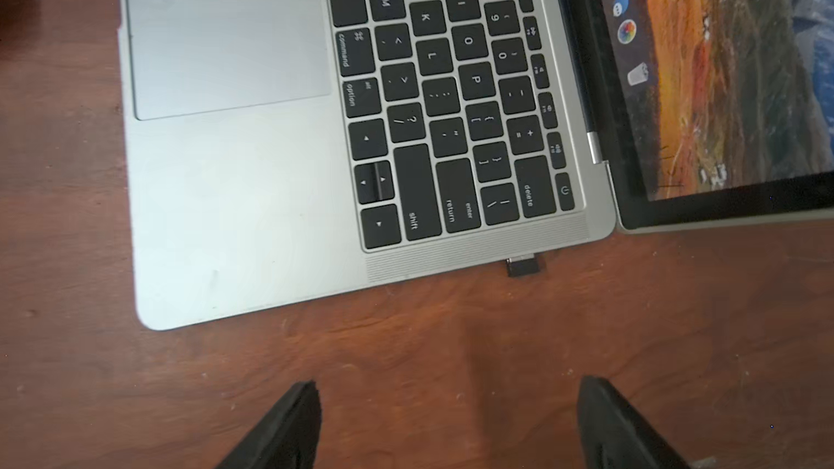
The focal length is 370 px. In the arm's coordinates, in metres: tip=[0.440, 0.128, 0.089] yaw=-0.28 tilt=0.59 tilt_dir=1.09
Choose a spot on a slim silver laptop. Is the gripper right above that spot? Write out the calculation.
Slim silver laptop: at (235, 216)
Spot straight below the gripper: (425, 321)
Gap right in the image ≈ -0.086 m
Gap up in the image ≈ 0.045 m
Image right, in the arm's axes = (cos(yaw), sin(yaw)) = (cos(-0.28), sin(-0.28)) = (0.961, -0.276)
Image up, in the arm's axes = (-sin(yaw), cos(yaw)) = (0.276, 0.961)
Move = gap right * image right + gap up * image up = -0.086 * (0.961, -0.276) + 0.045 * (0.276, 0.961) = (-0.070, 0.067) m
Target = tip + move = (0.440, 0.128) + (-0.070, 0.067) = (0.370, 0.195) m
Length of the move = sqrt((-0.070)^2 + 0.067^2) = 0.097 m
Lined up (within 0.02 m)? 0.097 >= 0.02, so no
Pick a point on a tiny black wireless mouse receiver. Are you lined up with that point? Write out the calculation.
Tiny black wireless mouse receiver: at (525, 265)
Spot straight below the gripper: (425, 321)
Gap right in the image ≈ 0.047 m
Gap up in the image ≈ 0.025 m
Image right, in the arm's axes = (cos(yaw), sin(yaw)) = (cos(-0.28), sin(-0.28)) = (0.961, -0.276)
Image up, in the arm's axes = (-sin(yaw), cos(yaw)) = (0.276, 0.961)
Move = gap right * image right + gap up * image up = 0.047 * (0.961, -0.276) + 0.025 * (0.276, 0.961) = (0.052, 0.011) m
Target = tip + move = (0.440, 0.128) + (0.052, 0.011) = (0.492, 0.139) m
Length of the move = sqrt(0.052^2 + 0.011^2) = 0.053 m
Lined up (within 0.02 m)? 0.053 >= 0.02, so no
